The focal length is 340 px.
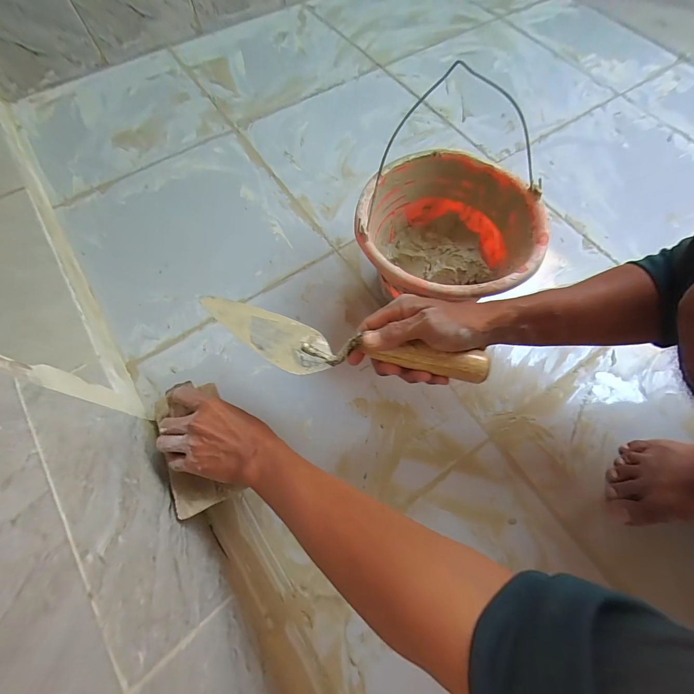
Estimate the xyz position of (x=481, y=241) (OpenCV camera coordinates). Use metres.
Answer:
(0.212, -0.166, 0.528)

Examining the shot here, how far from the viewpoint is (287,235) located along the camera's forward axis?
62.2cm

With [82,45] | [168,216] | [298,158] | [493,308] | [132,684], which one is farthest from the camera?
[82,45]

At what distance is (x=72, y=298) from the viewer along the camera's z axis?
51.1 cm

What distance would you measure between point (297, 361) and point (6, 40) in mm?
1013

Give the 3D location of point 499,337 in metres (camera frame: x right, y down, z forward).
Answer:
(0.156, -0.009, 0.343)

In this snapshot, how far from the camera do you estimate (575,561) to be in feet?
1.382

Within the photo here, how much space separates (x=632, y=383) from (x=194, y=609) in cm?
63.2

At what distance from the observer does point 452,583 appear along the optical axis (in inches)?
7.52

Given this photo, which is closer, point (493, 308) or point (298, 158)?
point (493, 308)

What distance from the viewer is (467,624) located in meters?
0.172

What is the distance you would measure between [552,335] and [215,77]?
961 millimetres

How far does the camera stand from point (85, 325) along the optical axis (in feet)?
1.647

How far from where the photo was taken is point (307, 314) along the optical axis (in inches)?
21.97

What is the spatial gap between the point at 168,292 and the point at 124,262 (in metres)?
0.107

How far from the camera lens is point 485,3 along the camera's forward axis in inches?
37.20

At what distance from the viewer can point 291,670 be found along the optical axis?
380 millimetres

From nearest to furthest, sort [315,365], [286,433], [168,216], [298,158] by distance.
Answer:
1. [315,365]
2. [286,433]
3. [168,216]
4. [298,158]

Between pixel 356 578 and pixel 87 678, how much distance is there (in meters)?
0.160

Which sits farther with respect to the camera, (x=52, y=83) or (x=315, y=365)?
(x=52, y=83)

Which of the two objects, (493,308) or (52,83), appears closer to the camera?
(493,308)

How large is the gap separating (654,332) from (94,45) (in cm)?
124.4

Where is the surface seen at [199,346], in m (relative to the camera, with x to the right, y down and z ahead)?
(-0.234, -0.001, 0.533)
